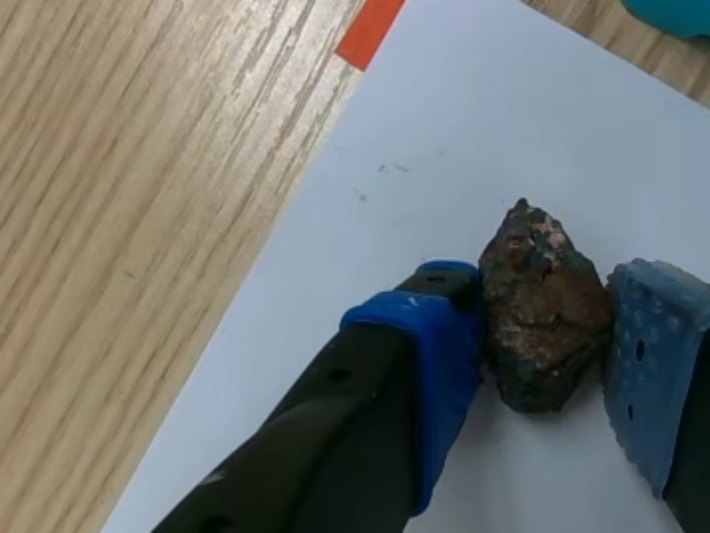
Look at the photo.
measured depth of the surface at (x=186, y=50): 128 millimetres
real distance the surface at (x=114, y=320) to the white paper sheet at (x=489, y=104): 66 millimetres
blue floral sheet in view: No
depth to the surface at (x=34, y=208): 130 millimetres
